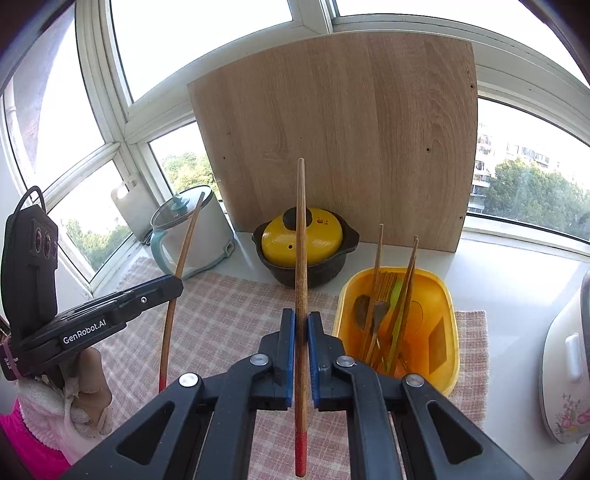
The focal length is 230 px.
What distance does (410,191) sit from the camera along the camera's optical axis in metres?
0.357

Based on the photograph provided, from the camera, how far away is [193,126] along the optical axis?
0.530 meters

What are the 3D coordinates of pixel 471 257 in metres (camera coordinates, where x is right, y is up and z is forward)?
(0.365, -0.002, 0.370)

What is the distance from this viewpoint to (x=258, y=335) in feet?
1.180

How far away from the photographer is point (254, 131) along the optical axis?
389mm

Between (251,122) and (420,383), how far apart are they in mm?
456

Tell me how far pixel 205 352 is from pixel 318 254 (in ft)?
0.847

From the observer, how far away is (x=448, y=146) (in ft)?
0.900

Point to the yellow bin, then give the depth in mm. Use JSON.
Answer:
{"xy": [439, 295], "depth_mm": 203}

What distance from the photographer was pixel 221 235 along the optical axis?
1.635ft

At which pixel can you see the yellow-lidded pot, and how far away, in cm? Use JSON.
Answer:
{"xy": [322, 240], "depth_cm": 36.2}

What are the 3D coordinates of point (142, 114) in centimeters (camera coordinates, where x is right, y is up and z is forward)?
(-46.0, 42.6, 46.0)

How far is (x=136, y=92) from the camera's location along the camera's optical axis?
44.0cm

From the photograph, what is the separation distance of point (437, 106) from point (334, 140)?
18.8 centimetres

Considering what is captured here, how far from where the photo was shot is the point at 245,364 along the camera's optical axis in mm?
76

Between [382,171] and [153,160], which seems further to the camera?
[153,160]

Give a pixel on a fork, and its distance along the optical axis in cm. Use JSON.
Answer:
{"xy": [380, 307], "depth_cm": 23.9}

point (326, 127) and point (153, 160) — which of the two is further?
point (153, 160)

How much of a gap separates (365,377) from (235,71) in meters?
0.477

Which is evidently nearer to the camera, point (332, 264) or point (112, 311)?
point (112, 311)
